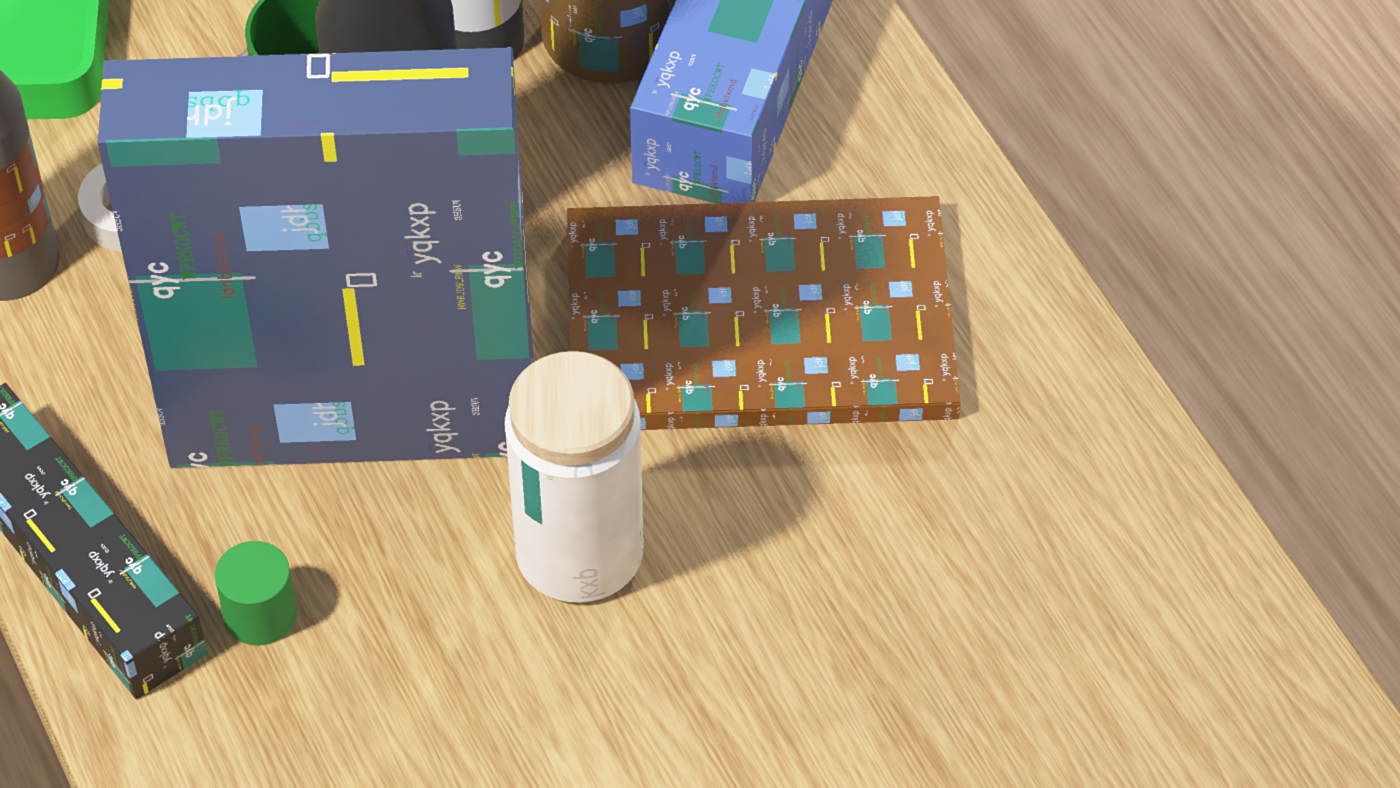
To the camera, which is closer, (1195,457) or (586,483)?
(586,483)

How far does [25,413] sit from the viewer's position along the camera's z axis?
1923mm

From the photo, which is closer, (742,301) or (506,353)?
(506,353)

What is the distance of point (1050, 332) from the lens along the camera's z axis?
2007 millimetres

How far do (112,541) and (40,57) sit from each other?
0.39 m

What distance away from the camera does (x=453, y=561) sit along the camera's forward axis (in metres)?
1.92

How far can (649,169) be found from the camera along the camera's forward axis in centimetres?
205.5

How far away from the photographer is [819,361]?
1.98 meters

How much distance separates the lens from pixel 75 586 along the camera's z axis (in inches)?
73.11

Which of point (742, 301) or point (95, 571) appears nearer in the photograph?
point (95, 571)

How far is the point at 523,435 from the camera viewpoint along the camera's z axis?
5.863 feet

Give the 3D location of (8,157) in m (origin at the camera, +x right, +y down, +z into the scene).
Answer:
(-0.386, -0.132, 1.929)

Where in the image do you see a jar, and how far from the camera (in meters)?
(575, 476), 1.794 meters

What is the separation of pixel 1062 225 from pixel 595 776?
3.752ft

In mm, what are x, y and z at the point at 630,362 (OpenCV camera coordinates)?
(-40, -18, 1975)

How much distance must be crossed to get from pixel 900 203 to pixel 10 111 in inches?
20.42

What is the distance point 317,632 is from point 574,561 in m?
0.15

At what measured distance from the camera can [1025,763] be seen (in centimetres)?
184.1
